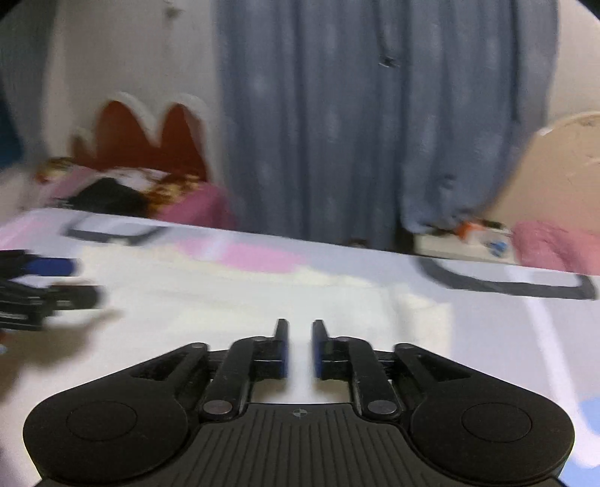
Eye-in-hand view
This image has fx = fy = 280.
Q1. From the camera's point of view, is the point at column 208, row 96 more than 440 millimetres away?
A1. Yes.

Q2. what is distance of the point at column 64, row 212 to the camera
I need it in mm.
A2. 446 millimetres.

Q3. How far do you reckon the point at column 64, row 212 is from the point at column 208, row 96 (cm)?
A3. 92.6 centimetres.

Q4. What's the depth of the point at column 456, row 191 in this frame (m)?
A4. 0.861 metres.

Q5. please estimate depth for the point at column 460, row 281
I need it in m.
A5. 0.232 metres.

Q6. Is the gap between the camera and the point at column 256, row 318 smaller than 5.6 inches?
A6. No.

